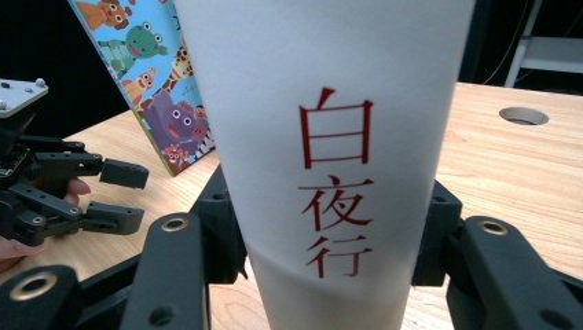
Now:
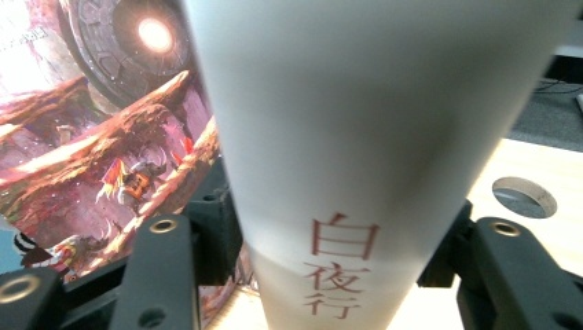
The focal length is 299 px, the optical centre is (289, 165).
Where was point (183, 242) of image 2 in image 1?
on the gripper
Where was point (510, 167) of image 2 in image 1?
[520, 102]
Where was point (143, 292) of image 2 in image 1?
on the gripper
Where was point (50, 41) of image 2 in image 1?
out of view
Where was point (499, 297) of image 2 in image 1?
on the gripper
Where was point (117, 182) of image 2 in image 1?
hidden
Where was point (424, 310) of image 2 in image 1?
hidden
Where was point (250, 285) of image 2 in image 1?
hidden
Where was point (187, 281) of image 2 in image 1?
on the gripper
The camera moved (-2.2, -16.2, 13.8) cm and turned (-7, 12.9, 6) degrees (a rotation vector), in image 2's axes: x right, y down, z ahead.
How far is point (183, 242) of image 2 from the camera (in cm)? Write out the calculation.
Same point in image 1: it moves with the camera, so can't triangulate
Depth by eye ≈ 6.7 cm
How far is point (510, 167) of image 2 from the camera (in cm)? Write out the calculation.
Same point in image 1: (520, 102)
Lens distortion: small
Corrected for the turn = (520, 102) rotated by (7, -12.9, -6) degrees = (424, 55)
Parallax in y = 55 - 167 = -112 px
Pixels from centre = 55 - 165 = -110 px
Depth = (focal length × move down - pixels from centre × move ahead) / parallax = (299 × (-16.2) - (-110) × 13.8) / (-112) = (-4843.8 - (-1518)) / (-112) = -3325.8 / (-112) = 29.7 cm
